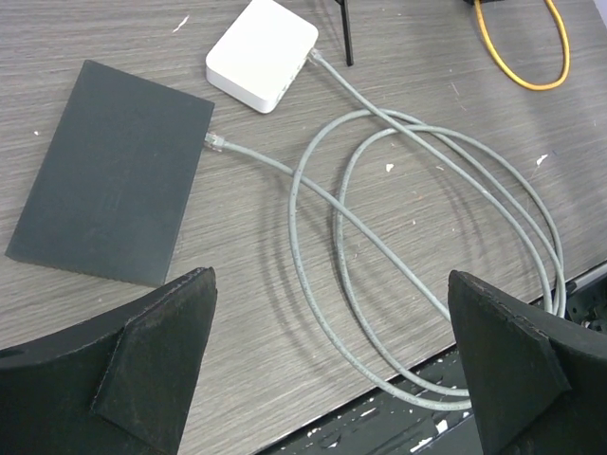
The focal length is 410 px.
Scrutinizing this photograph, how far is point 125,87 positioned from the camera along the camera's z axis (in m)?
0.33

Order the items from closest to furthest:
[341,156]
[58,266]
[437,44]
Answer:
[58,266] → [341,156] → [437,44]

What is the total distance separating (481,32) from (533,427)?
565 mm

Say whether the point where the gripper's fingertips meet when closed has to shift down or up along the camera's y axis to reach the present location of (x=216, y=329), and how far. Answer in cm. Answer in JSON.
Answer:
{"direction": "down", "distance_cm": 6.2}

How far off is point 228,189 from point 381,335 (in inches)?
7.50

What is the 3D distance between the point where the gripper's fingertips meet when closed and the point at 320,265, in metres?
0.22

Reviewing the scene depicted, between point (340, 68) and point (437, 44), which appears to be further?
point (437, 44)

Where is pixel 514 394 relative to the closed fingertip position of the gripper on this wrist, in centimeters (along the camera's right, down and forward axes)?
(3.8, 1.9, -6.0)

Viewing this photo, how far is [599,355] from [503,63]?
55.7 centimetres

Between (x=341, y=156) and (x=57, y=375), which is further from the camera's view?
(x=341, y=156)

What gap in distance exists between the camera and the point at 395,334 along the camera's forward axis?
0.38 meters

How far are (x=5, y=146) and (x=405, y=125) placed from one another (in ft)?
1.17

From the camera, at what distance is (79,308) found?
1.001 feet

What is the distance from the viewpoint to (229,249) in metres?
0.35

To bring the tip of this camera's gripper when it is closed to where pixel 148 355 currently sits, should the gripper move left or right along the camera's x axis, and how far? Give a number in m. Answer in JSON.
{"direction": "left", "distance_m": 0.047}

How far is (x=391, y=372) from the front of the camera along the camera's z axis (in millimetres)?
367

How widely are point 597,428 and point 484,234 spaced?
41.1cm

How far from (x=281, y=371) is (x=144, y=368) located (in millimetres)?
254

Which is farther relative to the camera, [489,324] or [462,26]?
[462,26]

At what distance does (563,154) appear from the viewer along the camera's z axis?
51.8cm

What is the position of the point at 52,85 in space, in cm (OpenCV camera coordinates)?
(-19.7, -11.2, 33.8)

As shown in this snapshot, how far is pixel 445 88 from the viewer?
0.48m

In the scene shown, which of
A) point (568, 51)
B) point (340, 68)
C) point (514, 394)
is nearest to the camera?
point (514, 394)

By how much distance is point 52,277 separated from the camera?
1.001 feet

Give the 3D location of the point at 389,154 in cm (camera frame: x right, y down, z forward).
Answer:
(9.1, -7.6, 42.5)

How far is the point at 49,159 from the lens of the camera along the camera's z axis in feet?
0.99

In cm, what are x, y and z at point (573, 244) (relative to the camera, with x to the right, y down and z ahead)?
(33.7, 2.1, 48.1)
